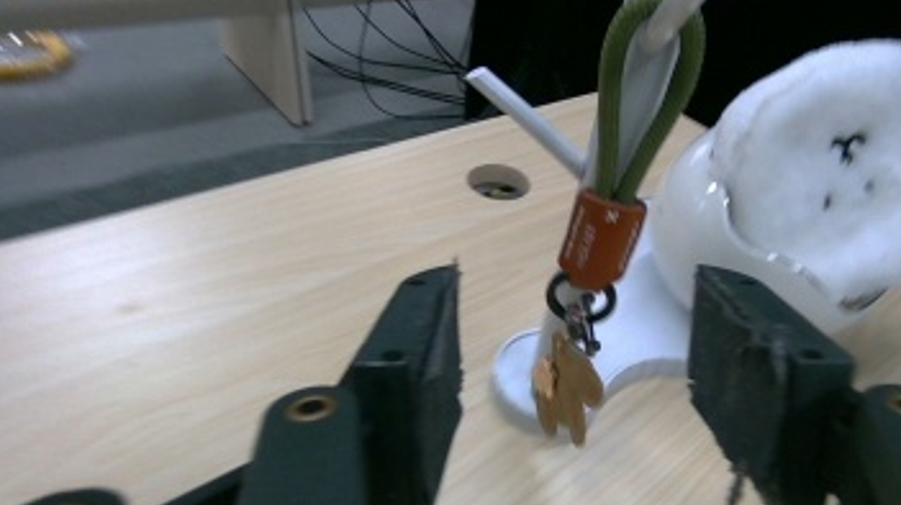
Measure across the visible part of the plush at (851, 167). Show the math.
Actual size ≈ 12.5 cm
Endpoints: (813, 53), (891, 286)
Apparent size = √((891 - 813)² + (286 - 53)²) = 246 px
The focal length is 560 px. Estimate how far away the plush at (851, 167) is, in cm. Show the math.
Depth = focal length × actual size / apparent size = 560 × 12.5 / 246 = 28.5 cm
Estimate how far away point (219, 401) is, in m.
0.26
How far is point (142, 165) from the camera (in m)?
1.34
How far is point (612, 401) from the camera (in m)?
0.29
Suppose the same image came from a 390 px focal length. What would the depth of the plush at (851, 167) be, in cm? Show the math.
Depth = focal length × actual size / apparent size = 390 × 12.5 / 246 = 19.8 cm
